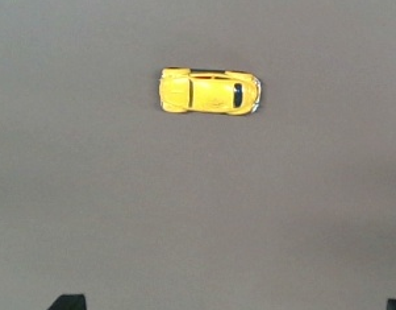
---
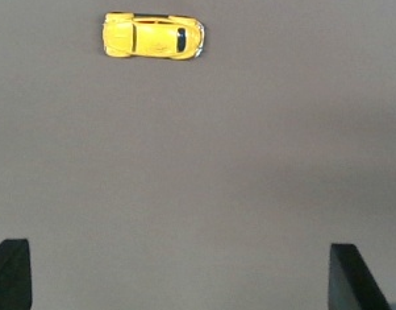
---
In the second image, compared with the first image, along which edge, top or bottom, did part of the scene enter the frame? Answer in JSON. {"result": "bottom"}
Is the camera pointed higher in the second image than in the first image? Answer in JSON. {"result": "no"}
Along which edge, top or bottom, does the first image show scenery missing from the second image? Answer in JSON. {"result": "top"}
